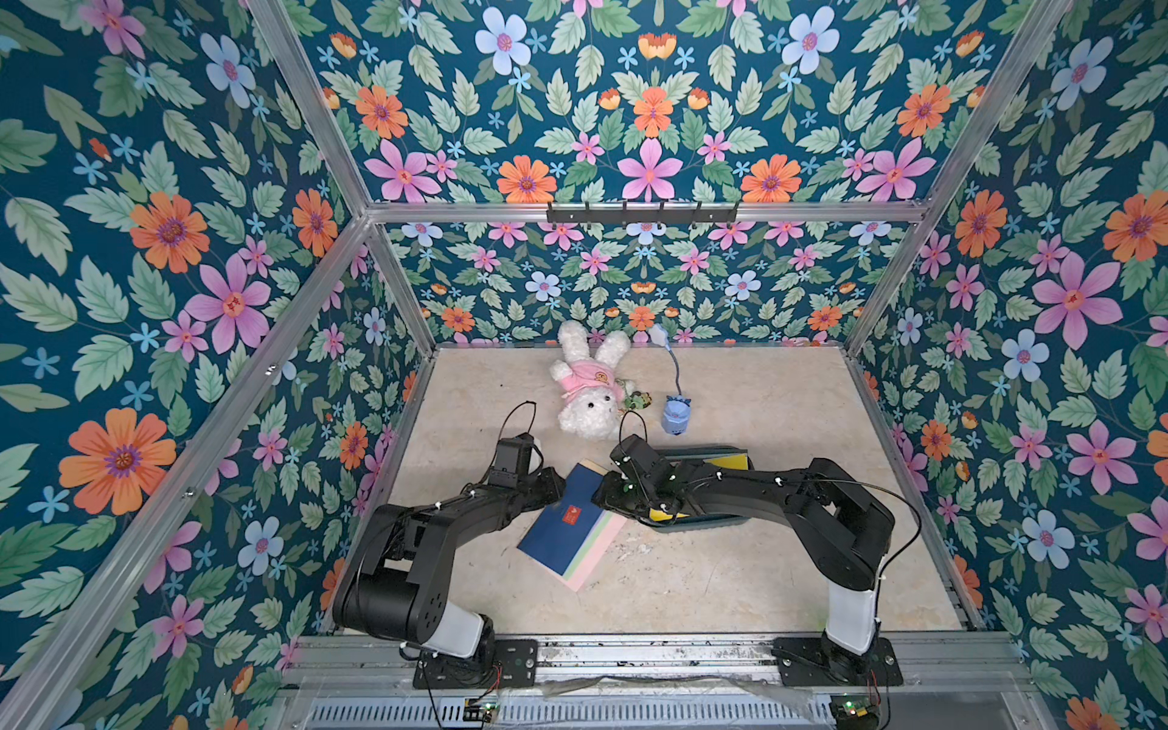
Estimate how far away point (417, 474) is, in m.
0.992
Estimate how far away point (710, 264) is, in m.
1.072
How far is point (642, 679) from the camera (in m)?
0.739
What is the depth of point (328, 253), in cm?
85.3
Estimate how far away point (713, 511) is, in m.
0.638
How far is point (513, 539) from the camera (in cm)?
89.6
